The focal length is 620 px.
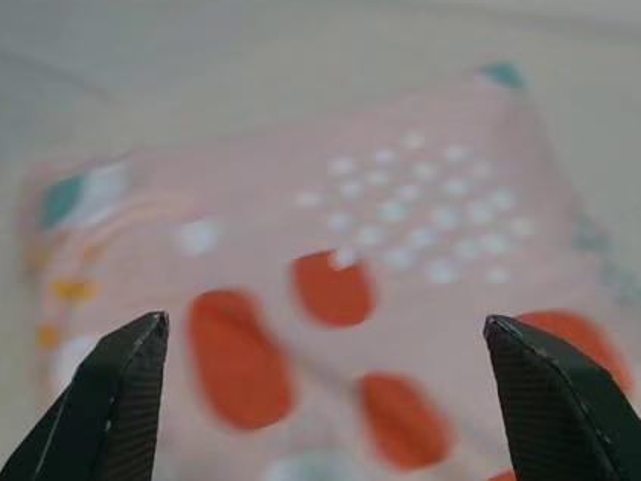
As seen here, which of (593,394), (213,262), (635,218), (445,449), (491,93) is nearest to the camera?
(593,394)

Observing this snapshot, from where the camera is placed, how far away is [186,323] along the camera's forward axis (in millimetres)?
298

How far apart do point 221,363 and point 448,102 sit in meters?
0.235

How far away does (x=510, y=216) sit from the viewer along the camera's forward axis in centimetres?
35.5

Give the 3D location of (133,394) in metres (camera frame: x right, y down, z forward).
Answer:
(-0.027, 0.022, 0.087)

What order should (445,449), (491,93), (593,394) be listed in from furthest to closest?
(491,93)
(445,449)
(593,394)

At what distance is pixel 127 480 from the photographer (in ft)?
0.266

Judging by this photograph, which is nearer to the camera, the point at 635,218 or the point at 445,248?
the point at 445,248

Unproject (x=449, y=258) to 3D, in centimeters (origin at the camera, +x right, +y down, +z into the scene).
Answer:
(6.7, 0.9, 32.9)

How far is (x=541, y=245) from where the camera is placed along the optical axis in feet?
1.133

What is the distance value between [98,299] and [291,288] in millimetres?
102

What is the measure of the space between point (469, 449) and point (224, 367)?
0.112m

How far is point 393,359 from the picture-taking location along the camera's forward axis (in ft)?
0.933

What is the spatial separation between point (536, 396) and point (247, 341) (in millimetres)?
207

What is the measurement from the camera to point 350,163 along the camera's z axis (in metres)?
0.366

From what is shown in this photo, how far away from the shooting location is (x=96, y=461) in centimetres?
7.2

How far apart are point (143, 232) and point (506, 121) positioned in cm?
24.3

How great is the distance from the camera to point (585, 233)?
0.373 meters

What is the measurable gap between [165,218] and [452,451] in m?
0.187

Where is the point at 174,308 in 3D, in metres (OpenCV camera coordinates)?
(-0.073, 0.034, 0.304)

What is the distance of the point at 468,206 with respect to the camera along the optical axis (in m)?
0.355

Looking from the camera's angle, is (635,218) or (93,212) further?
(635,218)

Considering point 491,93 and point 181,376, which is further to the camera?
point 491,93
